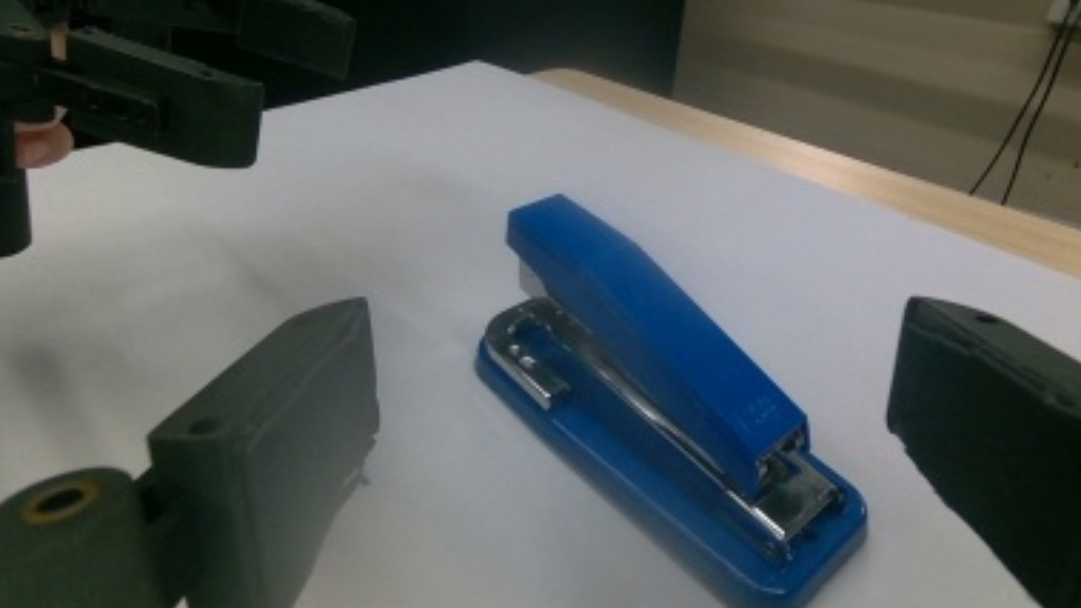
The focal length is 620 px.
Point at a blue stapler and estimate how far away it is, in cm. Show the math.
Pixel: (611, 363)
Edge pixels: (522, 274), (825, 577)
Apparent span = √((825 - 522)² + (577 - 274)²) = 429 px
Physical span ≈ 12.8 cm
Depth = focal length · physical span / apparent span = 620 · 12.8 / 429 = 18.5 cm
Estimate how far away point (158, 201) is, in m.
0.337
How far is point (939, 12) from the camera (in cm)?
117.7
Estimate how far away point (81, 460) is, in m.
0.194
